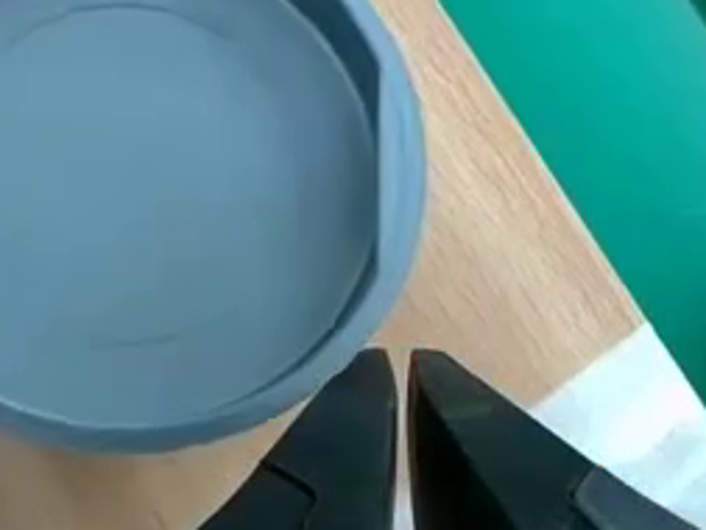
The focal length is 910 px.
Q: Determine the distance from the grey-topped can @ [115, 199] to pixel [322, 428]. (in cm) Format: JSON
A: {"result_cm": 4.0}
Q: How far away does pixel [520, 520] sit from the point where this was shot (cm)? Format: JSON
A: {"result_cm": 6.7}
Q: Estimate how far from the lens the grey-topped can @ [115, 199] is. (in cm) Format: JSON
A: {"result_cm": 10.5}
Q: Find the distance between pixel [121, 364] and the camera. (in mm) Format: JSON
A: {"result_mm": 101}
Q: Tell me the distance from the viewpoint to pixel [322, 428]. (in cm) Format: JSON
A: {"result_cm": 8.3}
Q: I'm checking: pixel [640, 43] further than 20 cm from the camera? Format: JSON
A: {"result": true}
